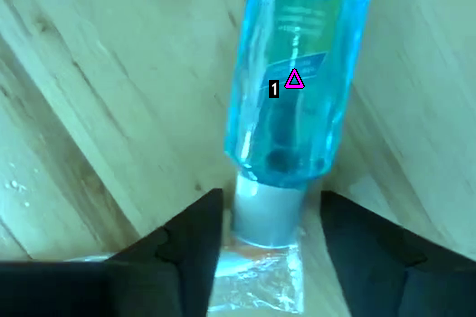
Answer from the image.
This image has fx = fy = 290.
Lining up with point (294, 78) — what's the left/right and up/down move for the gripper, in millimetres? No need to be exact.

Correction is 4 mm to the right and 48 mm up.

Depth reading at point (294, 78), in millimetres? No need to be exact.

The camera is 82 mm from point (294, 78).

